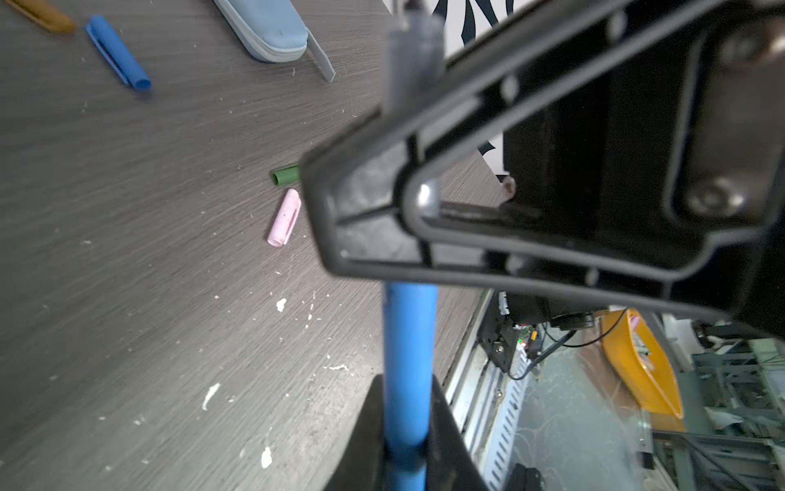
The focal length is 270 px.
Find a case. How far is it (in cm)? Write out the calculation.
Position in the image: (262, 29)
Endpoints: (250, 55), (302, 20)
Apparent size = sqrt((302 - 250)^2 + (55 - 20)^2) = 63 px
Physical size: about 7.5 cm
Depth = focal length * physical size / apparent size = 270 * 7.5 / 63 = 32.1 cm
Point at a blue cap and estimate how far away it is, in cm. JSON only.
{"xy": [117, 54], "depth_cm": 22.1}
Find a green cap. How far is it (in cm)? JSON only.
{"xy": [285, 174], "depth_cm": 28.0}
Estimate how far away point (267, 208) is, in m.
0.267
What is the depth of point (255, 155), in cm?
27.7
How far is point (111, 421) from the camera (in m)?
0.164
